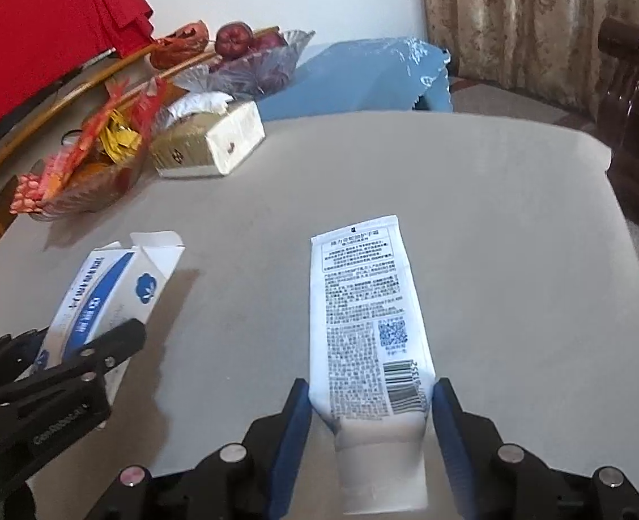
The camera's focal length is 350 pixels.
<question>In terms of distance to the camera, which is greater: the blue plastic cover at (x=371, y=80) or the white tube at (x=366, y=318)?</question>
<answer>blue plastic cover</answer>
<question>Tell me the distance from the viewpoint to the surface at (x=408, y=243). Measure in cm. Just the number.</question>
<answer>21.7</answer>
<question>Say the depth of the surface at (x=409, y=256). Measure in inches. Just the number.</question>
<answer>8.2</answer>
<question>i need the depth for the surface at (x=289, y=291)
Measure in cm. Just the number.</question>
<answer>21.4</answer>
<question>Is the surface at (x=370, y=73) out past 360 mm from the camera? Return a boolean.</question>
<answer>True</answer>
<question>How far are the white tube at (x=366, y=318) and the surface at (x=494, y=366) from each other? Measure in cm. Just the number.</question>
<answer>7.1</answer>
